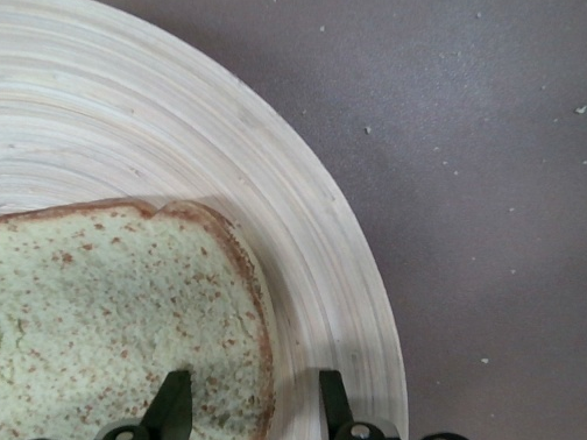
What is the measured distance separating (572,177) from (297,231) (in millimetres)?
114

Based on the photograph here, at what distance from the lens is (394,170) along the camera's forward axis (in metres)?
0.181

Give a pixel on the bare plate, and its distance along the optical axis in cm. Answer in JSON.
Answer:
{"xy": [292, 217], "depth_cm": 14.8}

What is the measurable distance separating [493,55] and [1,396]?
22.6cm

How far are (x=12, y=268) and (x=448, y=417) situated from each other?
0.584 ft

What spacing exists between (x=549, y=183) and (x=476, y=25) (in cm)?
6.8

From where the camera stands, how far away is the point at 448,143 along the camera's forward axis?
0.589 feet

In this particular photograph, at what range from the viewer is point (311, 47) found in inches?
7.04

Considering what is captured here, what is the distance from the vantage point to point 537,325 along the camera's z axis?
0.599ft

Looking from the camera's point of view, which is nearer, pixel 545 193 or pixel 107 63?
pixel 107 63

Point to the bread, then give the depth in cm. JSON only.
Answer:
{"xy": [84, 321], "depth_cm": 15.5}

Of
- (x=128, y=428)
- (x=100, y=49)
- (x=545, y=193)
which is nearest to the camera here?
(x=128, y=428)

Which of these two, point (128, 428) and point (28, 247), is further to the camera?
point (28, 247)

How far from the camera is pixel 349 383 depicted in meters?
0.152

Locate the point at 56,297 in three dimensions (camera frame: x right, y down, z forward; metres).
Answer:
(-0.083, 0.027, 0.154)

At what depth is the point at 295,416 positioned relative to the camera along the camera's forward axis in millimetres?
159

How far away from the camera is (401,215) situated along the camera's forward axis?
0.182 m

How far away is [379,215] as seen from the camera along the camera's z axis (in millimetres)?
182

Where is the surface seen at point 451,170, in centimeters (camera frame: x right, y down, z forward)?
(6.2, -2.0, 18.0)
